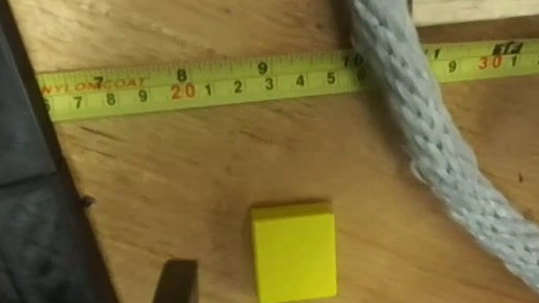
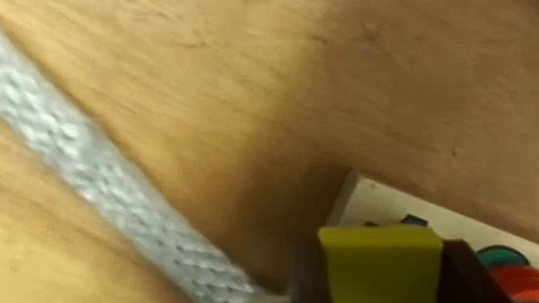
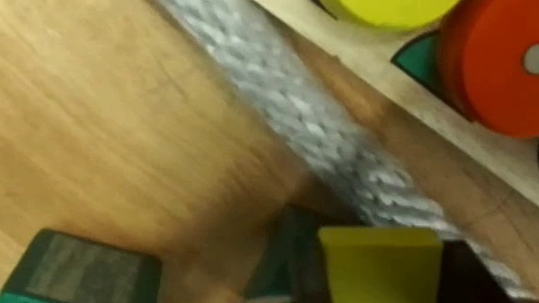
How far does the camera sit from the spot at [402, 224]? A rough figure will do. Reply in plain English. The camera is 19 centimetres from the spot at [402, 224].
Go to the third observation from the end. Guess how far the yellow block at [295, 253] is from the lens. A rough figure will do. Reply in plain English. 23 centimetres from the camera.
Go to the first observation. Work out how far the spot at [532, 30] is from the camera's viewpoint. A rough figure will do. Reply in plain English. Looks like 23 centimetres.
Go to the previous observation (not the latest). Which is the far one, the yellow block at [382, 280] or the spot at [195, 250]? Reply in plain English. I think the spot at [195, 250].
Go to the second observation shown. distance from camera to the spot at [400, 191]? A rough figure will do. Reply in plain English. Roughly 23 centimetres from the viewpoint.
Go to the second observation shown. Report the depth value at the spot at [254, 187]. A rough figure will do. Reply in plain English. Maybe 23 centimetres.
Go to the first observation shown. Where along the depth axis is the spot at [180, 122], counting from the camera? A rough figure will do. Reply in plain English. It's 22 centimetres away.
